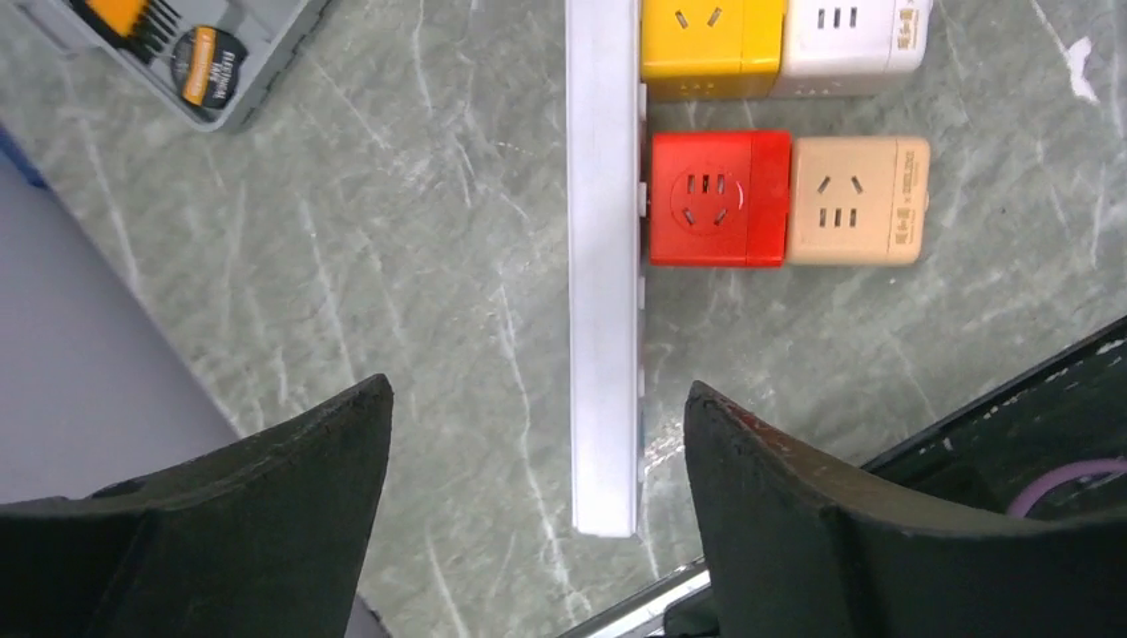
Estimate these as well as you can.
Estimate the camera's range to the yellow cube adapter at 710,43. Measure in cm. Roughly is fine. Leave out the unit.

24

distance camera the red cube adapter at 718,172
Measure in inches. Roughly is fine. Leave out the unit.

10

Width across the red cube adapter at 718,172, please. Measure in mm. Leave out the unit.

59

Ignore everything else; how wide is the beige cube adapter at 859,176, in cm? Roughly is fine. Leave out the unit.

6

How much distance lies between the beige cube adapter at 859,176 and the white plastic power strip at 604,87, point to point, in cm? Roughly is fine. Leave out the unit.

12

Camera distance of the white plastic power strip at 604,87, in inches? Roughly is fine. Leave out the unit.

9

